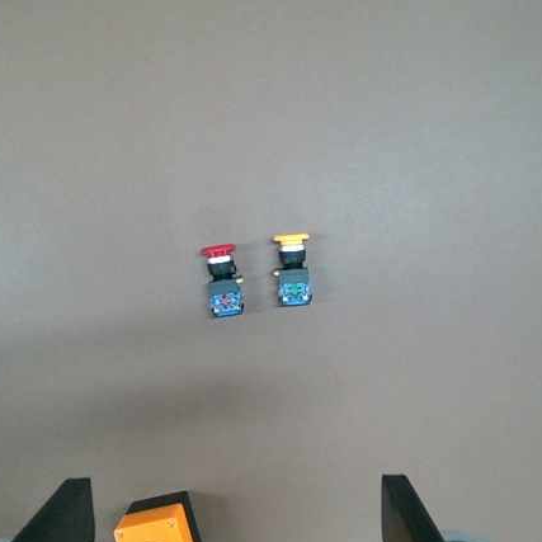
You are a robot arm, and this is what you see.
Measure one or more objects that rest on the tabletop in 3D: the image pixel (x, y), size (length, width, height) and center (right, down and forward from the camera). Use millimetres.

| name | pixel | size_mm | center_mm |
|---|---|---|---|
| blue toy figure | [225, 296] | [77, 35, 28] | [-50, 10, 544] |

